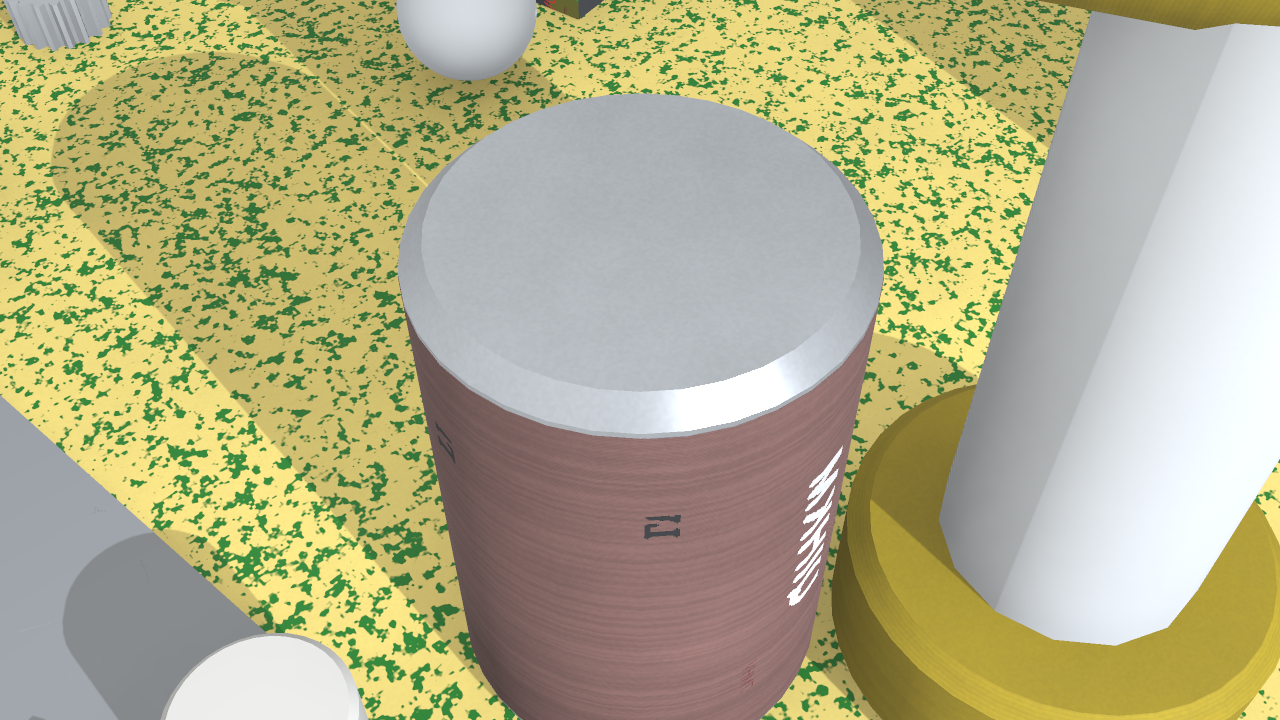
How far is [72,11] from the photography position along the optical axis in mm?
402

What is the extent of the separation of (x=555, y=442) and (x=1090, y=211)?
79mm

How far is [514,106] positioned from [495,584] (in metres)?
0.212

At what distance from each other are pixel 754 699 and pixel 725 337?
0.312ft

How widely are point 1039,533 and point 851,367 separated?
0.054 meters

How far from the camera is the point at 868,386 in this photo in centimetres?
31.3

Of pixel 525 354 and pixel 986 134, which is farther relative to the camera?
pixel 986 134

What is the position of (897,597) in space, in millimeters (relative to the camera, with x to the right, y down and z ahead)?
(48, 44, 232)

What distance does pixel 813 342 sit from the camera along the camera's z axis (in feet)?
0.571

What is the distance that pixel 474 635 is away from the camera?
24.5 cm

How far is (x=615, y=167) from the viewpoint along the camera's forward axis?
0.198 metres

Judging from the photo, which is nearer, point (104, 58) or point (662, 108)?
point (662, 108)

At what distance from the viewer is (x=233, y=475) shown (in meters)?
0.294

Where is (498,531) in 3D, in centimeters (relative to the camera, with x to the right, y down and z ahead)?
(-2.2, 2.7, 19.8)

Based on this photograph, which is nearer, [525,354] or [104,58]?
[525,354]

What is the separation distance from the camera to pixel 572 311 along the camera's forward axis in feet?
0.581

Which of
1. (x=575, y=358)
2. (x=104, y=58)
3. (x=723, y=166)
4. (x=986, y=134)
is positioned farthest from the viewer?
(x=104, y=58)

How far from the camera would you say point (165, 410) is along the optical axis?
1.009 ft

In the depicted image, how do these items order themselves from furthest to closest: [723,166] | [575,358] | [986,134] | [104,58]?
[104,58]
[986,134]
[723,166]
[575,358]

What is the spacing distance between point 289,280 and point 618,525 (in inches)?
7.27

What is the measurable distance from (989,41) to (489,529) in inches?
11.27

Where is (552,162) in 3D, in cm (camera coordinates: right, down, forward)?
(-1.4, -3.1, 19.9)

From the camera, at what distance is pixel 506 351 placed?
0.564ft
